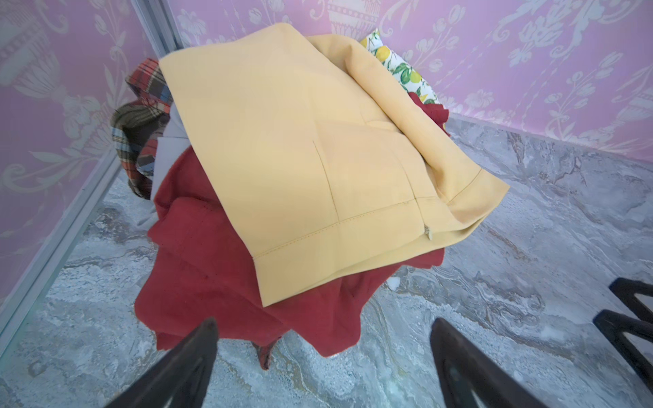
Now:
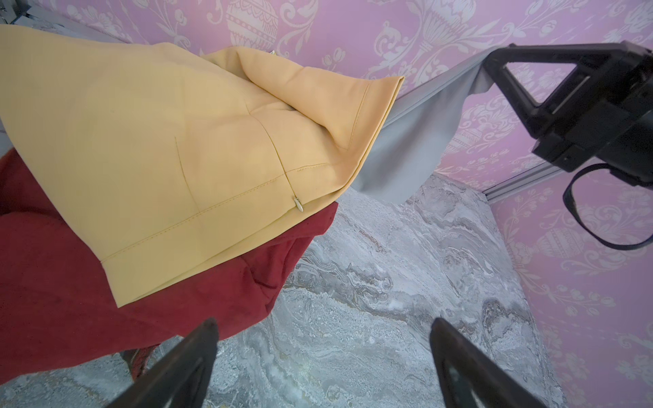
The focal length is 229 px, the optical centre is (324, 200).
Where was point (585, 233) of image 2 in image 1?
out of view
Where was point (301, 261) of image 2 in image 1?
[416, 266]
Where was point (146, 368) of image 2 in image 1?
[270, 358]
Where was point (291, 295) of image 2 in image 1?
[406, 303]
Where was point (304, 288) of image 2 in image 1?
[422, 296]
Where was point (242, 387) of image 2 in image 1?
[359, 397]
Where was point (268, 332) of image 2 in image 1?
[383, 341]
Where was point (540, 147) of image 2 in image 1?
moved
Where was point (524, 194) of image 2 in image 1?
out of view
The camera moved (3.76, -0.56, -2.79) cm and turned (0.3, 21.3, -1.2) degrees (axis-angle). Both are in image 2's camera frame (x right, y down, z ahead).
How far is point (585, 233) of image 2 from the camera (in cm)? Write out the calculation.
Same point in image 1: out of view, so can't triangulate
Depth ≈ 61.9 cm
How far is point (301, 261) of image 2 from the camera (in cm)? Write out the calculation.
Same point in image 1: (416, 266)
Lens distortion: small
Without the rotation = (416, 266) rotated by (-0.3, -21.3, 1.2) degrees = (325, 263)
Disparity in x = 325 − 301 = 24 px
Pixels from centre = 325 − 324 = 1 px
Depth = (focal length × move right − pixels from centre × move ahead) ÷ disparity = (229 × 3.76 − 1 × (-2.79)) ÷ 24 = (861.04 − (-2.79)) ÷ 24 = 863.83 ÷ 24 = 36.0 cm
